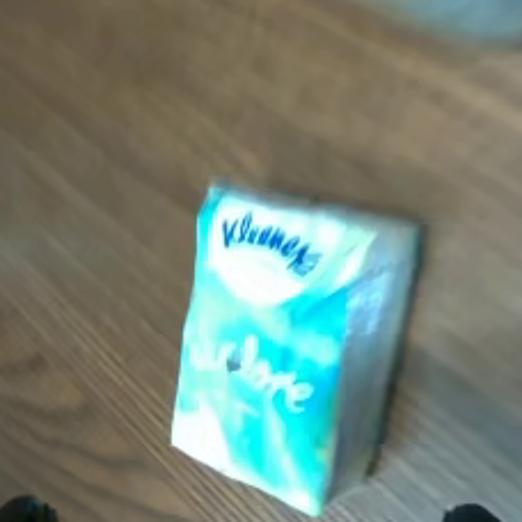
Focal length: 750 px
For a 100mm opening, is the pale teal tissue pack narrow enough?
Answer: yes
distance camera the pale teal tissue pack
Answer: approximately 176mm
